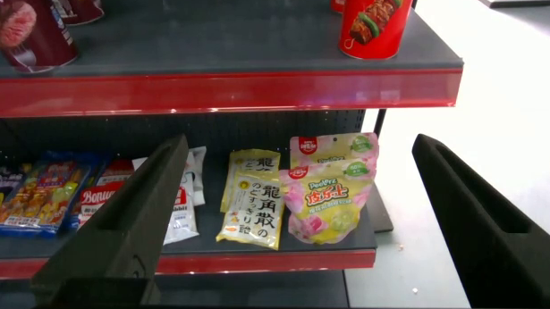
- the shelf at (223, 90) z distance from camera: 303 millimetres.
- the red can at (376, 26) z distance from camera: 283 millimetres.
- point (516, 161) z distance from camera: 1479 millimetres.
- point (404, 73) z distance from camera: 301 millimetres.
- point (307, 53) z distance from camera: 319 millimetres.
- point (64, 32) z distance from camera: 306 millimetres.
